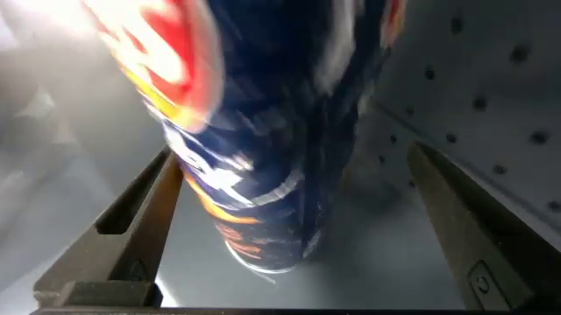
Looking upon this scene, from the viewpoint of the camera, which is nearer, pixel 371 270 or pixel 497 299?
pixel 497 299

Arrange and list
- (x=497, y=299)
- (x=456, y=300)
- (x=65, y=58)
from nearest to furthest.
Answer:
(x=497, y=299)
(x=456, y=300)
(x=65, y=58)

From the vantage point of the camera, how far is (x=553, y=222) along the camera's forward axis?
12.3 cm

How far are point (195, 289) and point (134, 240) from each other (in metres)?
0.125

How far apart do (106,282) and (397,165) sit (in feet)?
0.558

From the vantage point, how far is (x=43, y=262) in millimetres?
187

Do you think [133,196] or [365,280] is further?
[365,280]

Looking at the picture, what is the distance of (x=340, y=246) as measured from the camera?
0.196 m

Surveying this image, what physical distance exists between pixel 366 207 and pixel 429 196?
0.108 metres

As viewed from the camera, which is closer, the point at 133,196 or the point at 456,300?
the point at 133,196

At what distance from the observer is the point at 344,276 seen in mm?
186

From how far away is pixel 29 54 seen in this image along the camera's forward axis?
0.998ft

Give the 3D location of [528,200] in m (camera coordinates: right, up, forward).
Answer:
(0.114, -0.021, 0.130)

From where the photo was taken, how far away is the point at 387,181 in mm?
203

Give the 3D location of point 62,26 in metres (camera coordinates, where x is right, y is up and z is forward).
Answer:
(-0.252, 0.151, 0.332)

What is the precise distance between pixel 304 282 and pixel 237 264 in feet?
0.148

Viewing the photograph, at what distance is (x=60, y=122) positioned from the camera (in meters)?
0.252

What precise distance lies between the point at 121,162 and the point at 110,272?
185 millimetres

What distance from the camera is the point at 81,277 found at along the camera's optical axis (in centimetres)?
6.3

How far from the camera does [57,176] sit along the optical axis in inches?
8.69

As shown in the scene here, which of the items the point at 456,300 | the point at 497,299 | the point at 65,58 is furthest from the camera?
the point at 65,58

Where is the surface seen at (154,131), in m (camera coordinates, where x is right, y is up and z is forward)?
(-0.106, 0.021, 0.244)

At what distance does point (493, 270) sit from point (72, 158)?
0.273m
